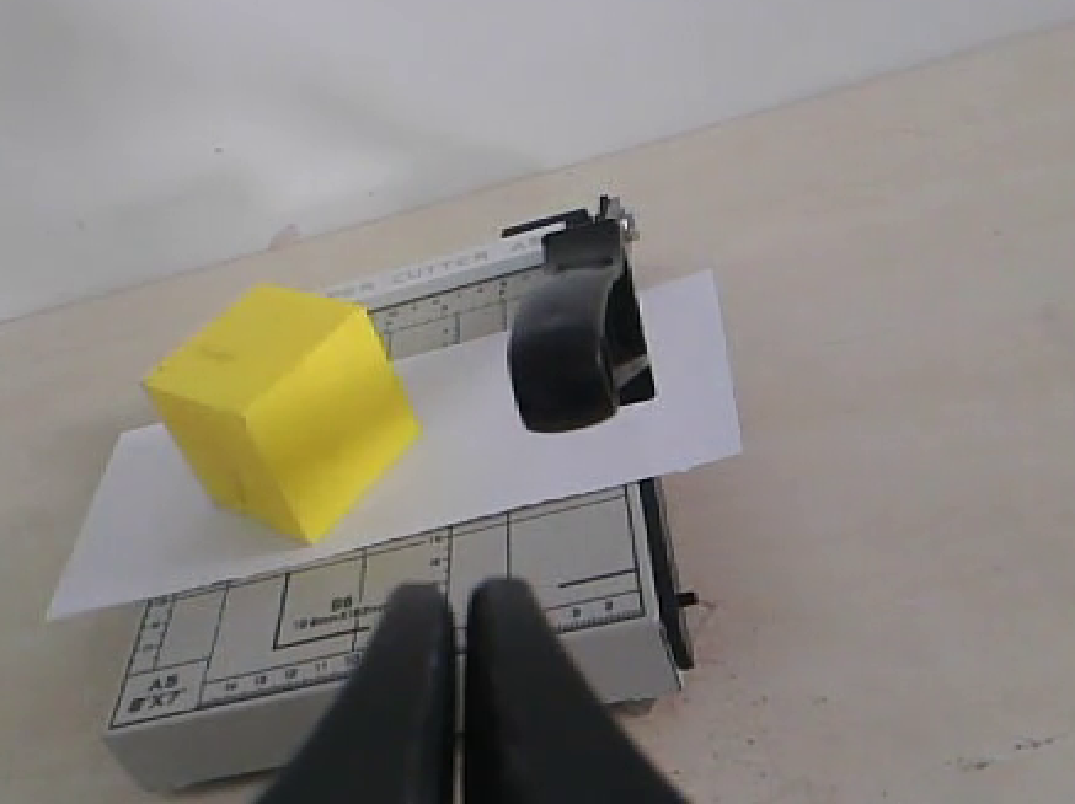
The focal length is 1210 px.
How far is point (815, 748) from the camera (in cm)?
33.6
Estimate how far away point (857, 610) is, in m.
0.367
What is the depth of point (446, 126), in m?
0.647
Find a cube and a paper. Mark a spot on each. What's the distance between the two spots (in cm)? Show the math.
Cube: pixel (284, 406), depth ≈ 39.4 cm
Paper: pixel (153, 537), depth ≈ 44.7 cm
Difference in the image plane ≈ 7.5 cm
Depth difference = 44.7 - 39.4 = 5.3 cm
Total distance = √(difference in the image plane² + depth difference²) = √(7.5² + 5.3²) = 9.2 cm
